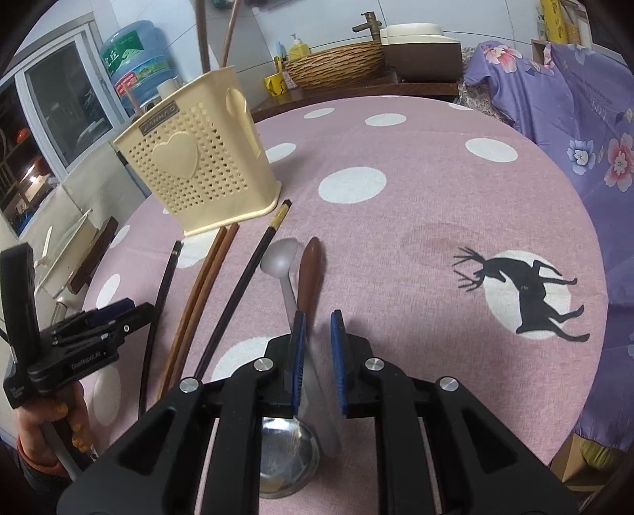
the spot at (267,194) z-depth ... 24.3 cm
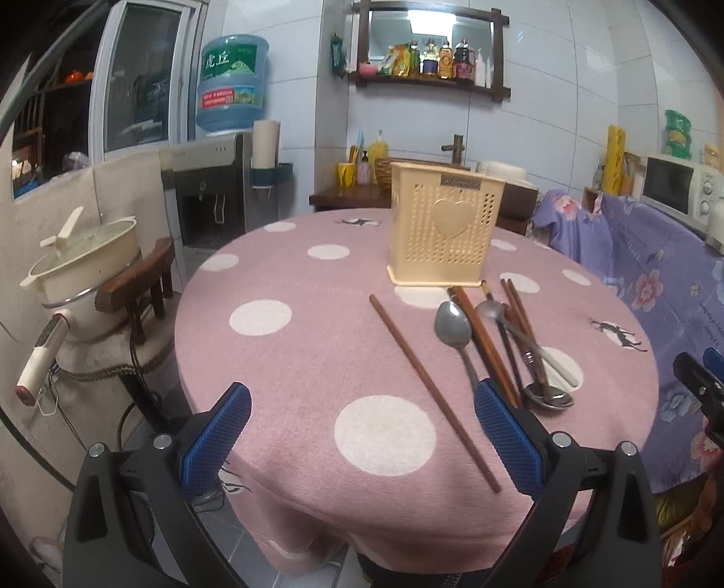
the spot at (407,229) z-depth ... 32.2 cm
